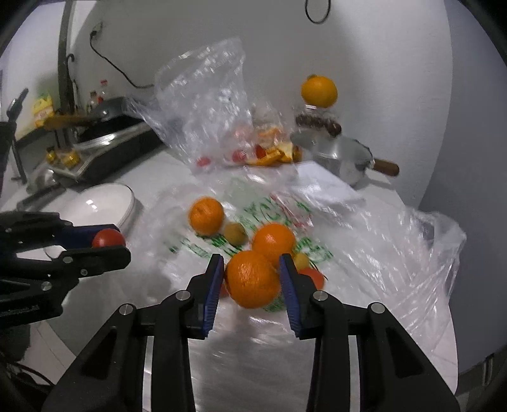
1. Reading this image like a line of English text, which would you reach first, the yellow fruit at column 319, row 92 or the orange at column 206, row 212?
the orange
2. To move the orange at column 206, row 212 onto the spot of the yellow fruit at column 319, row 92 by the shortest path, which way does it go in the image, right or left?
right
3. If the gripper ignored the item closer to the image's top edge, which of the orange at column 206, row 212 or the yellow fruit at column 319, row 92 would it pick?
the orange
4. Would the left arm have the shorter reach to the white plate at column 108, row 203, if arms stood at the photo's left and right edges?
yes
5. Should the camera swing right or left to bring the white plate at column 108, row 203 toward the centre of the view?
left
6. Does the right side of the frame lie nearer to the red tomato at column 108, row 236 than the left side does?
no
